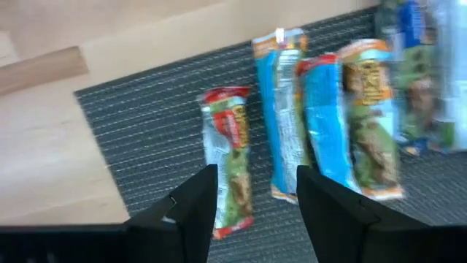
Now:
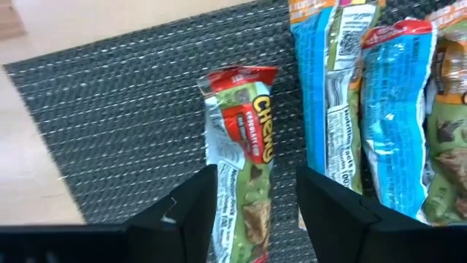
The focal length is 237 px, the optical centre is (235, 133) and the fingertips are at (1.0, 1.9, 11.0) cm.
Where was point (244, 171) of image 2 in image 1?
[229, 154]
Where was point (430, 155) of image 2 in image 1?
[352, 139]
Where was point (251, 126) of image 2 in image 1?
[231, 124]
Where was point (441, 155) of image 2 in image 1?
[358, 139]
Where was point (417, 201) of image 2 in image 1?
[345, 169]
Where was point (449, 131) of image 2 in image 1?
[359, 122]
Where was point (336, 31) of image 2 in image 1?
[278, 64]
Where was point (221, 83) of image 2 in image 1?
[211, 98]
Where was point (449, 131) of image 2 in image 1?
[359, 123]
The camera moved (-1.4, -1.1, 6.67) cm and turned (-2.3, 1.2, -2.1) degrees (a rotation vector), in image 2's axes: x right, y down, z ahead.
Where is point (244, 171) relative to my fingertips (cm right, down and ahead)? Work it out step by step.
In image 1: (229, 154)
Lens distortion: small
Corrected for the turn = (229, 154) rotated by (2.3, -1.2, 2.1) degrees = (223, 144)
Parallax in y = 144 - 171 = -27 px
Pixels from centre = 144 - 133 = 11 px
Depth = (focal length * move down - pixels from centre * move ahead) / parallax = (237 * (-1.1) - 11 * 6.67) / (-27) = (-260.7 - 73.37) / (-27) = -334.07 / (-27) = 12.4 cm
Right of the camera = (x - centre x) * depth / focal length = (244 - 235) * 12.4 / 237 = 0.5 cm
Down from the camera = (y - centre y) * depth / focal length = (171 - 133) * 12.4 / 237 = 2.0 cm
From the fingertips = (right, down, depth) - fingertips = (0.5, 2.0, 12.4) - (1.0, 1.9, 11.0) = (-0.5, 0.1, 1.4) cm
Would closing now pinch that exact spot? maybe
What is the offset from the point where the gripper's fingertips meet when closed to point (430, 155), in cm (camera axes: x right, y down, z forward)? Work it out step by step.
In image 1: (352, 139)
Lens distortion: small
Corrected for the turn = (352, 139) rotated by (2.3, -1.2, 2.1) degrees = (346, 134)
Parallax in x = 346 - 430 = -84 px
Pixels from centre = 346 - 235 = 111 px
Depth = (focal length * move right - pixels from centre * move ahead) / parallax = (237 * (-1.4) - 111 * 6.67) / (-84) = (-331.8 - 740.37) / (-84) = -1072.17 / (-84) = 12.8 cm
Right of the camera: about 10.7 cm
Down from the camera: about 1.2 cm
From the fingertips = (right, down, depth) - fingertips = (10.7, 1.2, 12.8) - (1.0, 1.9, 11.0) = (9.7, -0.7, 1.8) cm
Would closing now pinch that exact spot? no
